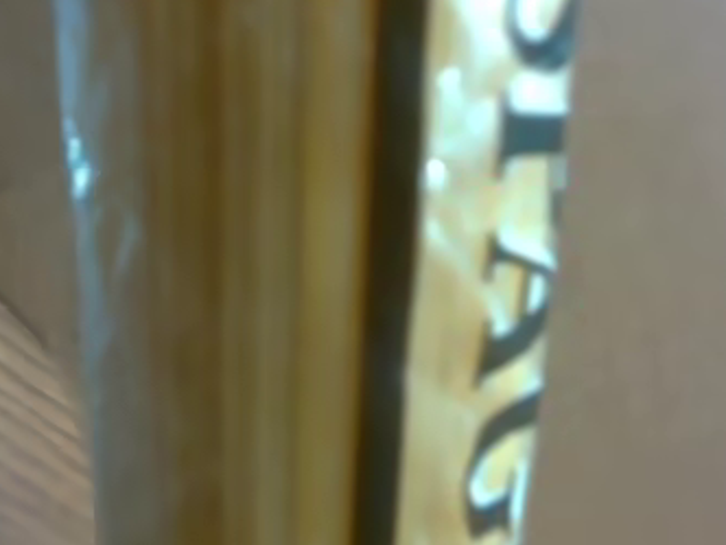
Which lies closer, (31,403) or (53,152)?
(53,152)

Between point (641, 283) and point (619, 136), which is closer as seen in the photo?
point (619, 136)

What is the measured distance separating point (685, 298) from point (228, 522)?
23.5 cm

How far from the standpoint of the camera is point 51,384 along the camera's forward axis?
28.4 centimetres

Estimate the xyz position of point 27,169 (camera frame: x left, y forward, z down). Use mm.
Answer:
(124, 252, -38)

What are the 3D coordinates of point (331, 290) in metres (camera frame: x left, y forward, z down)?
(0.003, 0.060, 0.001)

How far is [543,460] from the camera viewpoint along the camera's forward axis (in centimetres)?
33.3

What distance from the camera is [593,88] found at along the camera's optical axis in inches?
8.44

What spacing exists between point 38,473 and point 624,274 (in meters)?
0.232

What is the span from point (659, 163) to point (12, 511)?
254 millimetres

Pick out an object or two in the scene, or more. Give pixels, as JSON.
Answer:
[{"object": "spaghetti packet", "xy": [259, 283]}]

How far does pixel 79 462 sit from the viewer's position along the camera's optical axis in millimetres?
286

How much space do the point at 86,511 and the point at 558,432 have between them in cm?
20.4

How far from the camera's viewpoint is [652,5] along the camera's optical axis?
7.78 inches

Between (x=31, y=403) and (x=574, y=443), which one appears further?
(x=574, y=443)

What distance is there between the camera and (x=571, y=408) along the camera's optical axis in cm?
30.7

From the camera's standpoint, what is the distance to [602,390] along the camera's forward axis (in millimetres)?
298

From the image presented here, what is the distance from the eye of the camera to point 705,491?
333 mm
